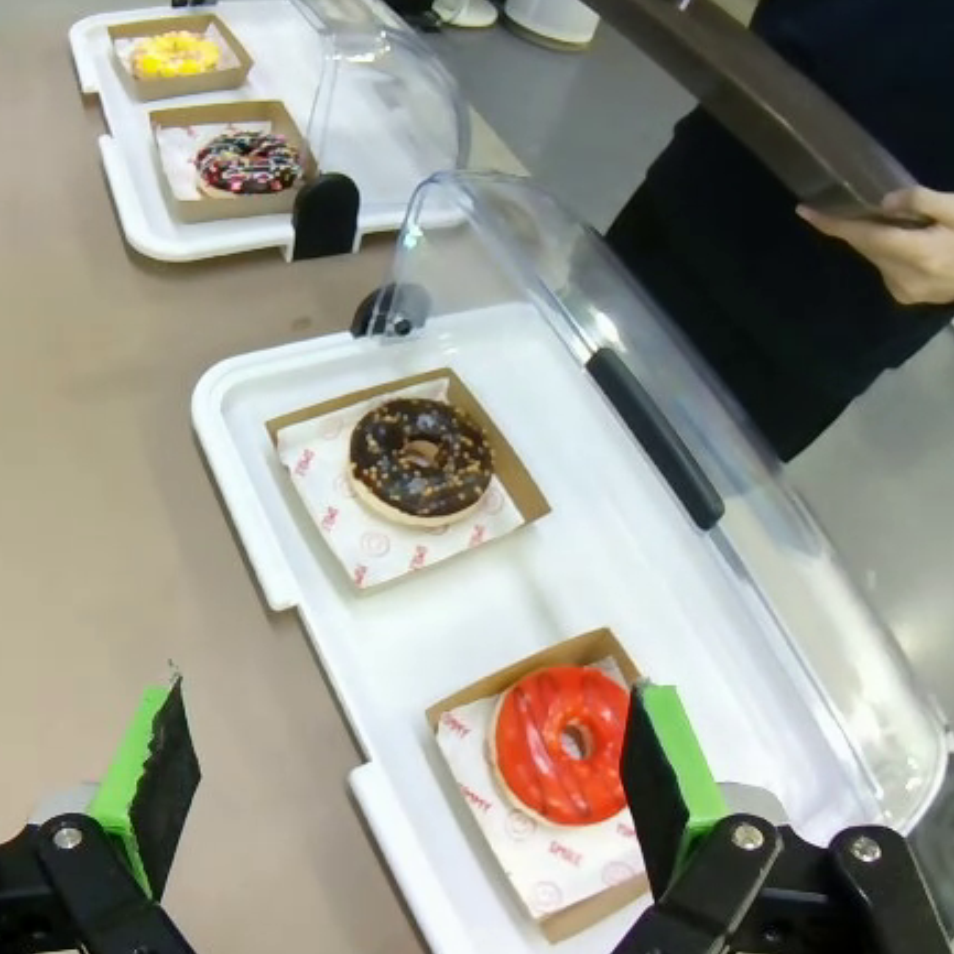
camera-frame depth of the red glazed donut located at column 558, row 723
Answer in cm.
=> 41.6 cm
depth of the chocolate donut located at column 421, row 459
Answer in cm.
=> 50.5 cm
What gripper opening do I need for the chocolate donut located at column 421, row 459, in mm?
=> 92 mm
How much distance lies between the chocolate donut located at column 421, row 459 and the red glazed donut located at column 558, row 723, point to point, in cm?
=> 18.6 cm
